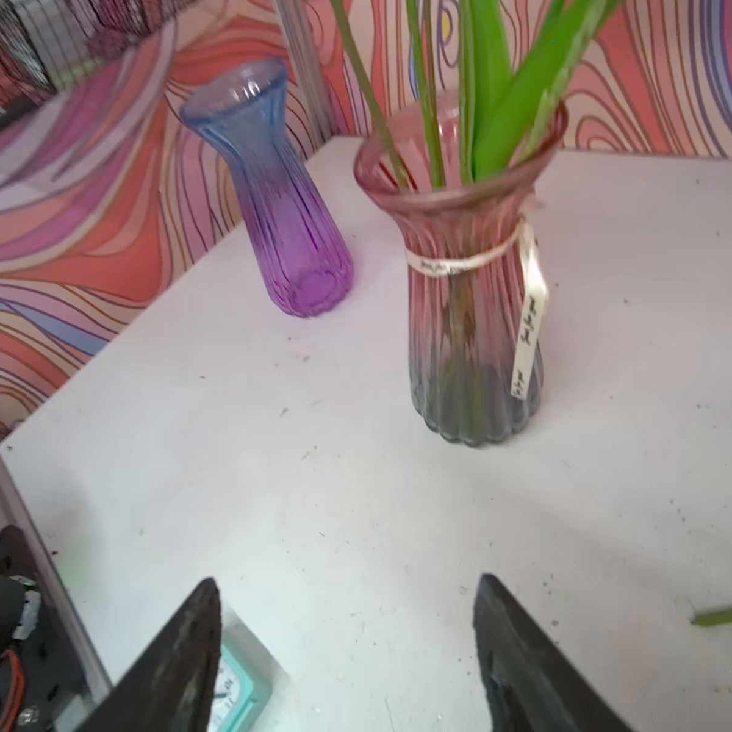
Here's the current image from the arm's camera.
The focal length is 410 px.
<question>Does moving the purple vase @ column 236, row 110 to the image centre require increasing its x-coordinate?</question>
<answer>yes</answer>
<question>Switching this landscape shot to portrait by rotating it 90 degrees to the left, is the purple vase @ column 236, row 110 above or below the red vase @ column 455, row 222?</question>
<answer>below</answer>
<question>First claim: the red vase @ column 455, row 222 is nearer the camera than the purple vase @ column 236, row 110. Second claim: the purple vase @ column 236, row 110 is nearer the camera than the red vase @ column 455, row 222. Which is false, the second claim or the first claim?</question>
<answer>the second claim</answer>
